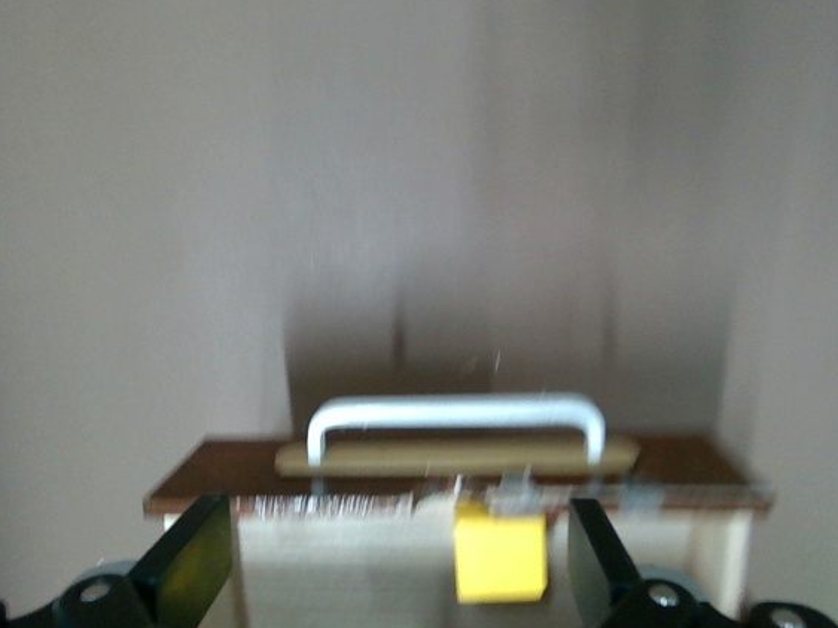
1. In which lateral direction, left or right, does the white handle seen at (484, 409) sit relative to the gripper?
right
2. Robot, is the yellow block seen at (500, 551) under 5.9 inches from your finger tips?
No
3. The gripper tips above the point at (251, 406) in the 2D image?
No
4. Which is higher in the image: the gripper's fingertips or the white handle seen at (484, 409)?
The white handle seen at (484, 409)
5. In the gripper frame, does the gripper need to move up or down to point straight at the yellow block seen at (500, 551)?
down
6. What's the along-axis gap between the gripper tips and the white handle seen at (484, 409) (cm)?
14.0
